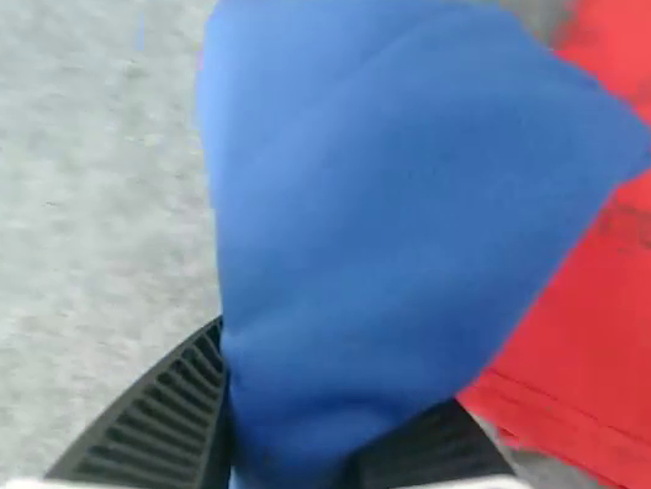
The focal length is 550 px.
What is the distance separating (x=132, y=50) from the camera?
0.29m

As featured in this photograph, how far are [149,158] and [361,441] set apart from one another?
232 mm

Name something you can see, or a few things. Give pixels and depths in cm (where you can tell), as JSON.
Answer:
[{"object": "red shirt", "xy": [631, 266], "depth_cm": 22.0}, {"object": "blue shirt", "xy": [395, 229]}]

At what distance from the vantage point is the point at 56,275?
308mm

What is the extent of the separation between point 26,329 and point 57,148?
3.99 inches

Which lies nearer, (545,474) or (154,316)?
(545,474)

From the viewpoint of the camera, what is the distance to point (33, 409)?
0.32 metres

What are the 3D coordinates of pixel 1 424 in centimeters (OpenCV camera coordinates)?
(-18.3, 10.1, 32.0)

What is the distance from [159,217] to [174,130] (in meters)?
0.05

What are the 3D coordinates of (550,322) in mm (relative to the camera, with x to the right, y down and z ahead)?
(92, 32, 229)

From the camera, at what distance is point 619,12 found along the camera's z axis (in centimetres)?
22.6

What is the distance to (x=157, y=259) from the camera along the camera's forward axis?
11.51 inches

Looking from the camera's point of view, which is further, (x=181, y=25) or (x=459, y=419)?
(x=181, y=25)

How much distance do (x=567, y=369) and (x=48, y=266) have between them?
266mm

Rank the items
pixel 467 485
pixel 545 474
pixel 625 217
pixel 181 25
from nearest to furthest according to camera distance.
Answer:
pixel 467 485
pixel 625 217
pixel 545 474
pixel 181 25

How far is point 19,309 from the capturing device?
12.38 inches

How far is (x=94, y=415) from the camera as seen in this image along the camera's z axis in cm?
30.5

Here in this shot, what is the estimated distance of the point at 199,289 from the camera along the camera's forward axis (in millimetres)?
287
